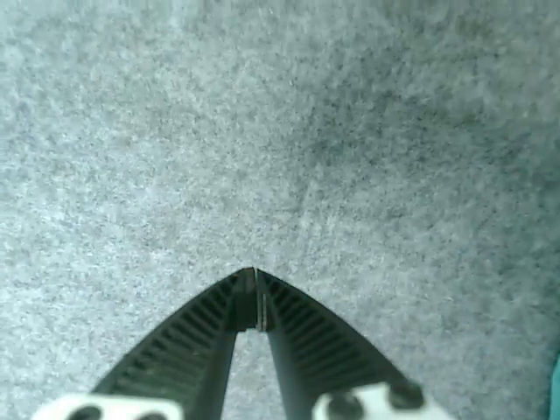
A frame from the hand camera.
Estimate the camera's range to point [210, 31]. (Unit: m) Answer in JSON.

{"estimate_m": 0.151}

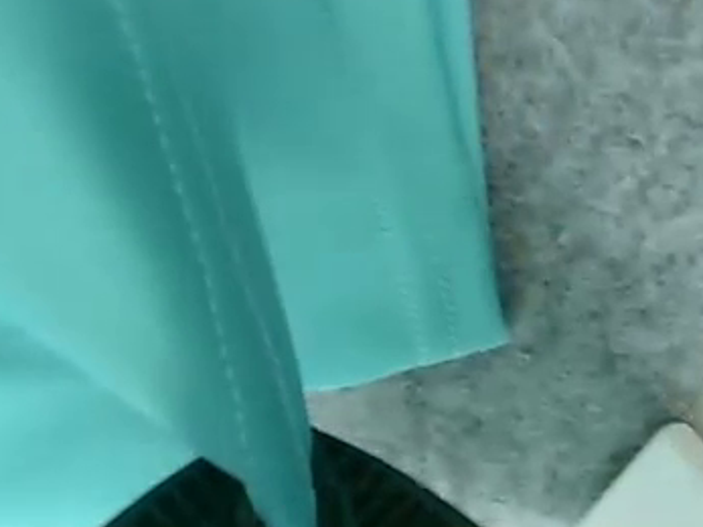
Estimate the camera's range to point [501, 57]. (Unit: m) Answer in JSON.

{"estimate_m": 0.156}

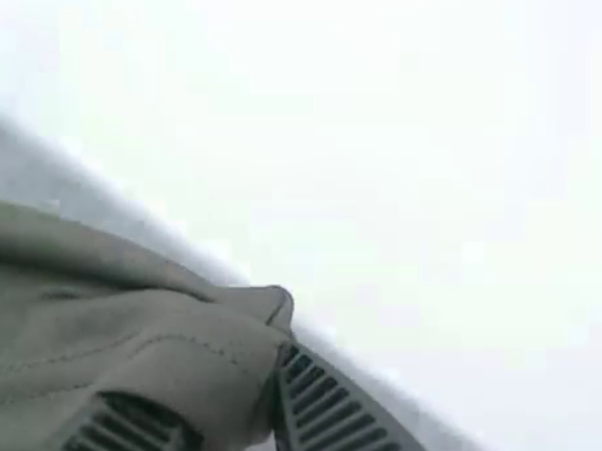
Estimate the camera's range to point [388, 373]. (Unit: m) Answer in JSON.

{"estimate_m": 0.530}

